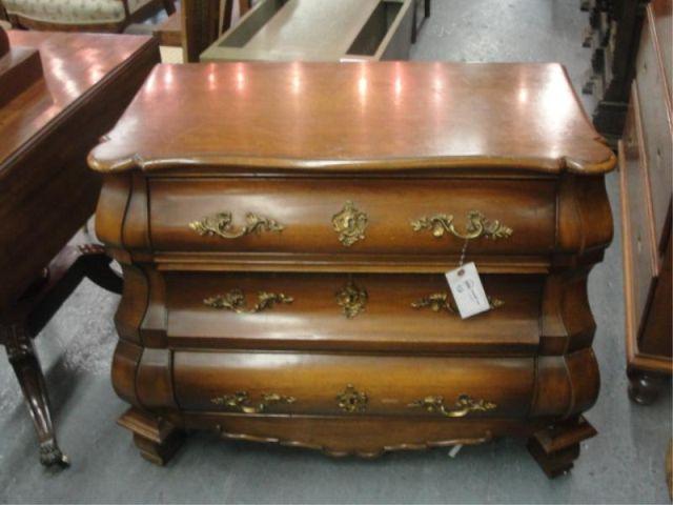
The top drawer at pixel (354,216) lies at roughly 5.9 feet from the camera.
The ornate brass hardware at pixel (470,228) lies at roughly 5.9 feet from the camera.
The paper price tag at pixel (467,290) lies at roughly 6.1 feet from the camera.
The wooden chest top at pixel (354,121) lies at roughly 6.3 feet from the camera.
The bombé chest of drawers at pixel (354,256) lies at roughly 6.0 feet from the camera.
The surface at (390,142) lies at roughly 6.0 feet from the camera.
Seen from the camera, the surface at (21,279) lies at a depth of 6.6 feet.
In the real scene, the wooden chest top at pixel (354,121) and the paper price tag at pixel (467,290) are separated by 1.2 feet, point to point.
